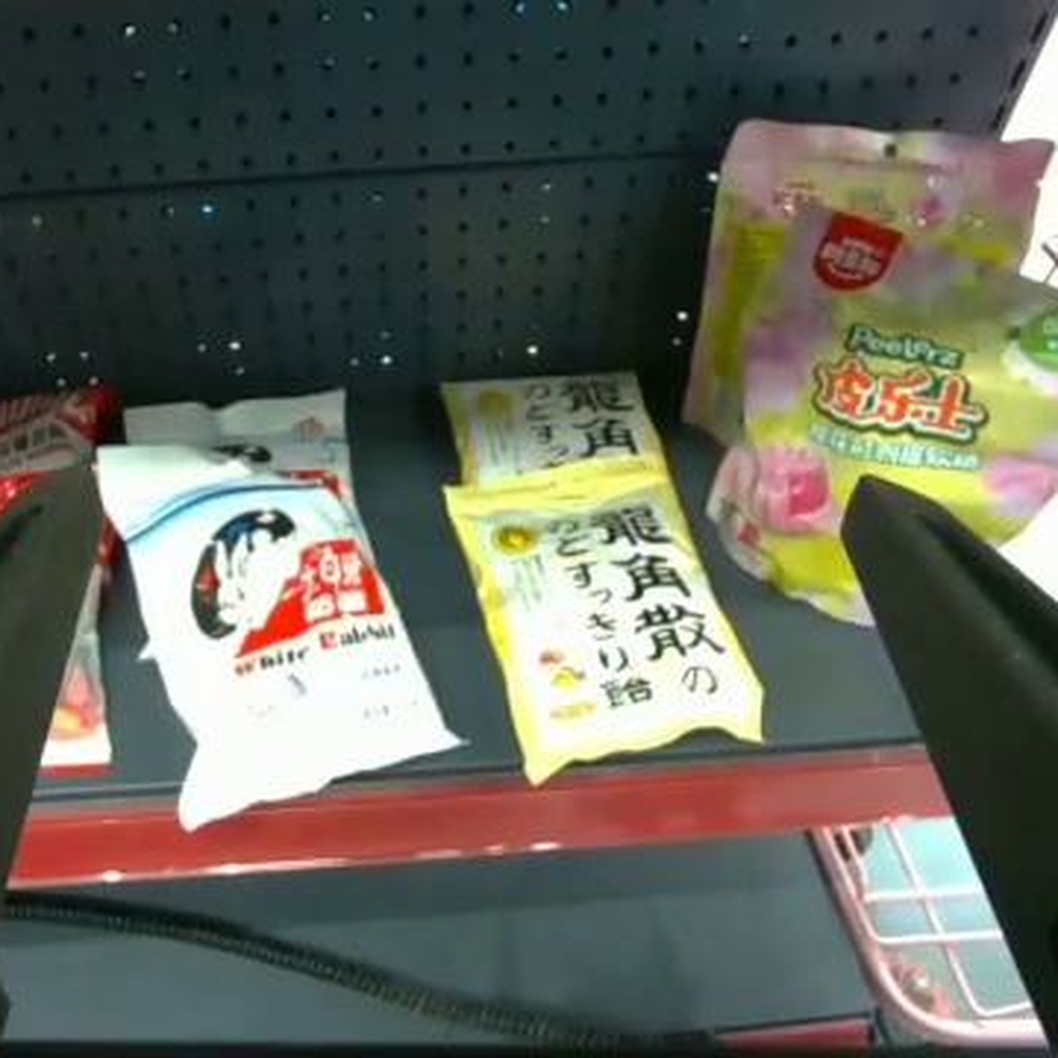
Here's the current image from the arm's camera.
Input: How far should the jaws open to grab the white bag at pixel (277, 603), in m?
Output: 0.12 m
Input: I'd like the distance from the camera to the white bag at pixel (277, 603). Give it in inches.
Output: 18 in
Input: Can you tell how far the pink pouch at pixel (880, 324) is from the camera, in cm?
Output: 44 cm
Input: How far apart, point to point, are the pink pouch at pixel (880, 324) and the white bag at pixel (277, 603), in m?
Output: 0.31 m
